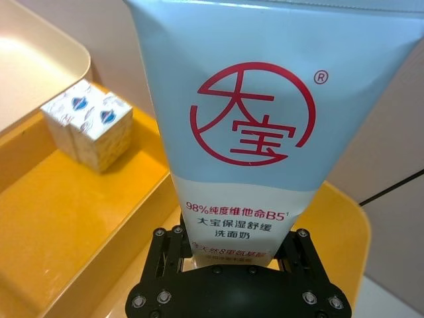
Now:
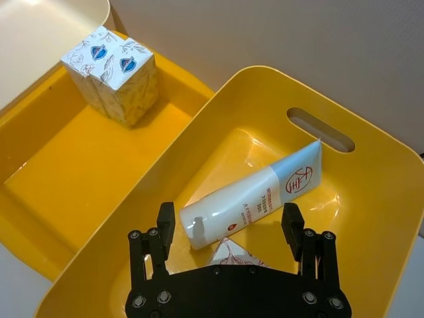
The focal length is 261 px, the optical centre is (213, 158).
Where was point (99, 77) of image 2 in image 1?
[79, 126]
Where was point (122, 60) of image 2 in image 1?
[103, 112]
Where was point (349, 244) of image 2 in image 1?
hidden
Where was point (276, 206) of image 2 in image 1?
hidden
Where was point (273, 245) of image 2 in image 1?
hidden
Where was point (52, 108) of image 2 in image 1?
[22, 152]
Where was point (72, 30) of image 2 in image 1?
[46, 76]
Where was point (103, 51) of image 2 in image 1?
[84, 102]
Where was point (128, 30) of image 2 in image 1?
[103, 81]
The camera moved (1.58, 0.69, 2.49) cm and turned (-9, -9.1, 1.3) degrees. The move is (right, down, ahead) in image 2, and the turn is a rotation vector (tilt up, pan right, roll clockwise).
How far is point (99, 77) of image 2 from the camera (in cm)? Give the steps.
Match in image 1: (79, 126)
Lens distortion: small
Without the rotation = (79, 126) rotated by (9, 9.1, -1.3) degrees = (124, 89)
Parallax in x = 124 - 99 = 25 px
Pixels from centre = 124 - 213 = -89 px
Depth = (focal length * move right - pixels from centre * move ahead) / parallax = (261 * 1.58 - (-89) * 2.49) / 25 = (412.38 - (-221.61)) / 25 = 633.99 / 25 = 25.4 cm
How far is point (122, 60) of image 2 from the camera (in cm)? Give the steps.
Match in image 1: (103, 112)
Lens distortion: small
Without the rotation = (103, 112) rotated by (9, 9.1, -1.3) degrees = (144, 74)
Parallax in x = 144 - 122 = 22 px
Pixels from centre = 144 - 213 = -69 px
Depth = (focal length * move right - pixels from centre * move ahead) / parallax = (261 * 1.58 - (-69) * 2.49) / 22 = (412.38 - (-171.81)) / 22 = 584.19 / 22 = 26.6 cm
